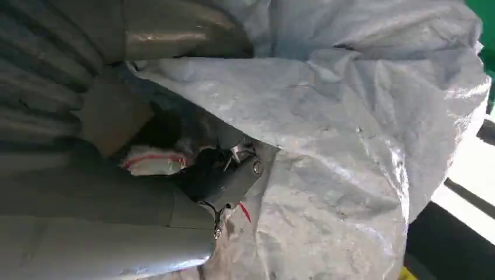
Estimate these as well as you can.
Q1. In this picture, how far from the camera is the spot at (x=457, y=268)? Roughly is fine. Tell me briefly.
A1. Looking through the camera, the spot at (x=457, y=268) is about 20 cm away.

